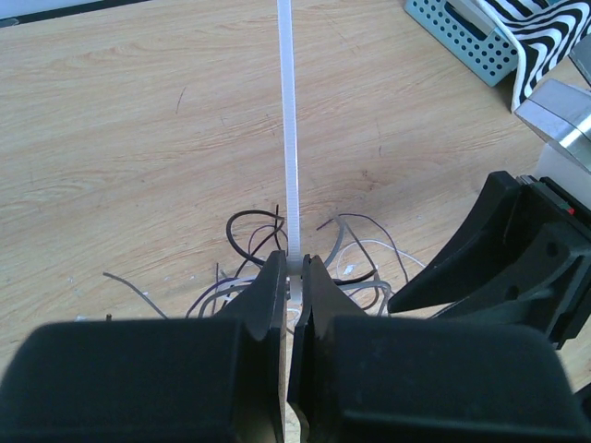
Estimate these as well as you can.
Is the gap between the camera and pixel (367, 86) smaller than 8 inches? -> No
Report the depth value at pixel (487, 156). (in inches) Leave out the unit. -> 20.4
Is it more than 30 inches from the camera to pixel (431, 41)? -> No
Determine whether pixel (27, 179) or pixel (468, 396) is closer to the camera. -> pixel (468, 396)
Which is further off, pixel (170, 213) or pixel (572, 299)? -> pixel (170, 213)
